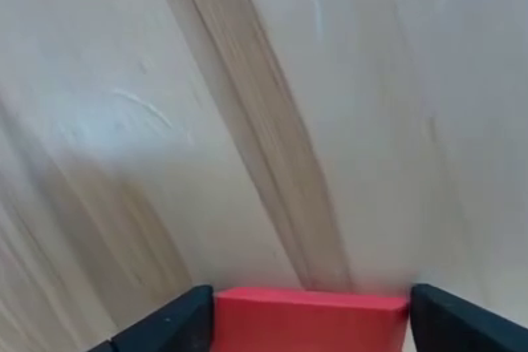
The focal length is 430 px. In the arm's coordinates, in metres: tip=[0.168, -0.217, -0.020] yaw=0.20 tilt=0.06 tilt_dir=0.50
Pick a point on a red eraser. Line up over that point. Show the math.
Red eraser: pixel (287, 330)
Spot straight below the gripper: (313, 307)
Gap right in the image ≈ -0.008 m
Gap up in the image ≈ 0.002 m
Image right, in the arm's axes = (cos(yaw), sin(yaw)) = (cos(0.20), sin(0.20)) = (0.980, 0.199)
Image up, in the arm's axes = (-sin(yaw), cos(yaw)) = (-0.199, 0.980)
Move = gap right × image right + gap up × image up = -0.008 × (0.980, 0.199) + 0.002 × (-0.199, 0.980) = (-0.008, 0.000) m
New position = tip + move = (0.168, -0.217) + (-0.008, 0.000) = (0.160, -0.217) m
Length of the move = √((-0.008)² + 0.000²) = 0.008 m
Lined up before moving (within 0.02 m)? 0.008 < 0.02, so yes
